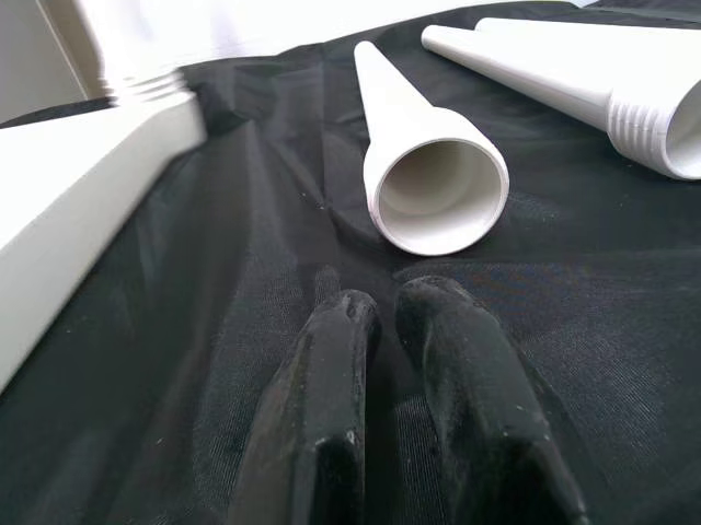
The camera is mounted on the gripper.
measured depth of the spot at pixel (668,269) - 12.9 cm
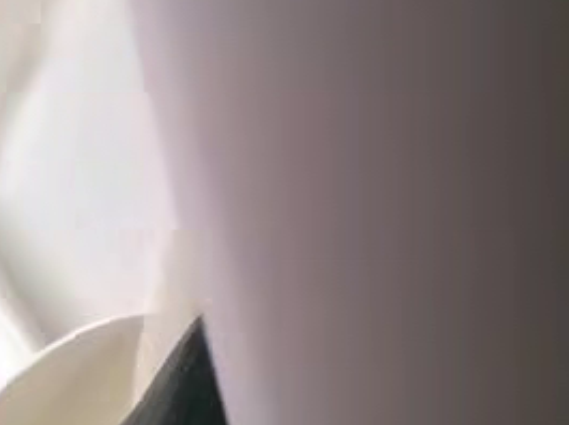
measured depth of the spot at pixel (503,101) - 4.4 cm
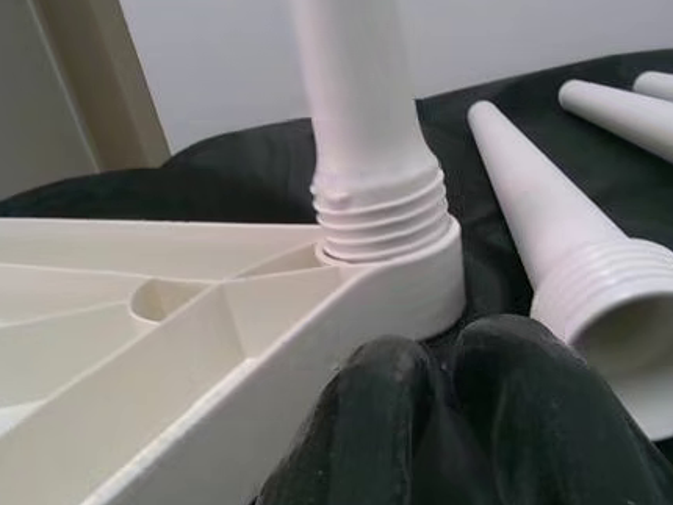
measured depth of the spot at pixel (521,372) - 7.4 cm
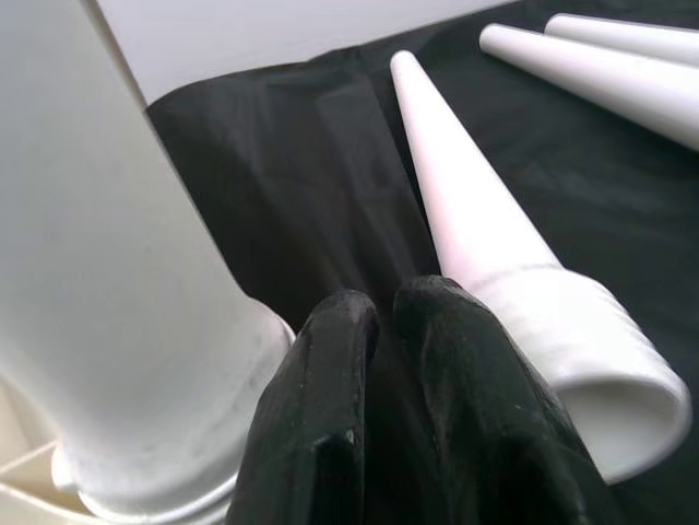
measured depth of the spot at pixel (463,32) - 47.1 cm
